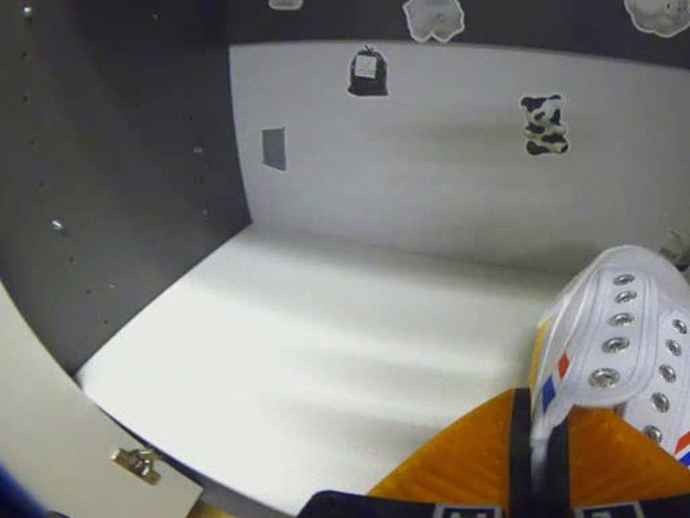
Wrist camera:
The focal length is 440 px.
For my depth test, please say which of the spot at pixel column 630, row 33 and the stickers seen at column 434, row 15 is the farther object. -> stickers seen at column 434, row 15
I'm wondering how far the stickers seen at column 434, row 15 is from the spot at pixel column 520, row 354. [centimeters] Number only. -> 27.3
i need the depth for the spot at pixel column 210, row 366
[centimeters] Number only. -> 29.7
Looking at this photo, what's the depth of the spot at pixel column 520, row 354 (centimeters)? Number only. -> 26.5
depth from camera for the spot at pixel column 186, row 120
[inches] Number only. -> 13.7
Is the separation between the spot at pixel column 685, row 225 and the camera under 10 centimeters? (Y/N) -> N
